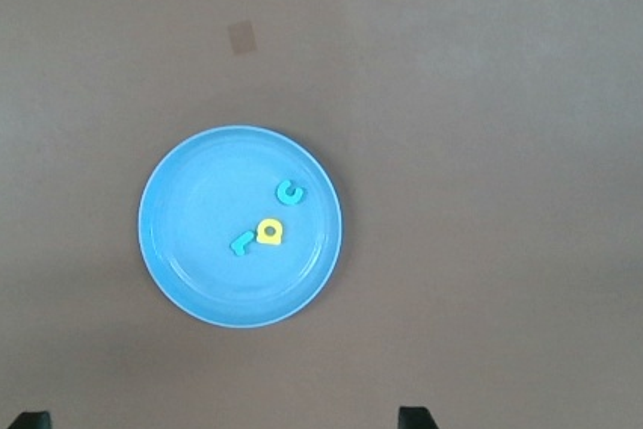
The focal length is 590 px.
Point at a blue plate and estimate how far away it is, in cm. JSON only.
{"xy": [212, 191], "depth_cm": 58.2}
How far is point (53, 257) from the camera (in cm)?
60.3
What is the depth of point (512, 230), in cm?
57.1
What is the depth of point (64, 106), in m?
0.585
